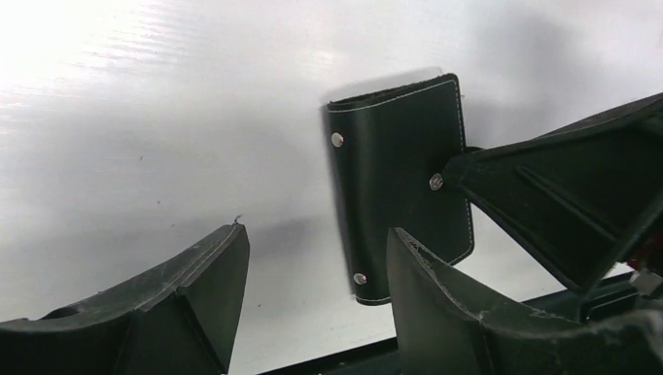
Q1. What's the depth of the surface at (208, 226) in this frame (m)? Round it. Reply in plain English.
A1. Looks like 0.18 m.

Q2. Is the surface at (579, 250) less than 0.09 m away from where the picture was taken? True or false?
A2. False

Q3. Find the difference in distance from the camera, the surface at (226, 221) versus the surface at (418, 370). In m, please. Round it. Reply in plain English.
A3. It's 0.09 m farther away.

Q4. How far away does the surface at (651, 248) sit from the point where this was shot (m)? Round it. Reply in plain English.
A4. Roughly 0.16 m.

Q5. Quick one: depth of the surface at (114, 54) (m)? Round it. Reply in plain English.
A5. Looks like 0.15 m.

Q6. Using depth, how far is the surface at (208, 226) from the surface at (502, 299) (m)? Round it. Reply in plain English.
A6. Close to 0.13 m.

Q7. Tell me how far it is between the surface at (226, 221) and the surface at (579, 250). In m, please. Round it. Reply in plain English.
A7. Close to 0.14 m.

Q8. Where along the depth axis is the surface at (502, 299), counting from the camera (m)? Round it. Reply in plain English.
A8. Roughly 0.08 m.

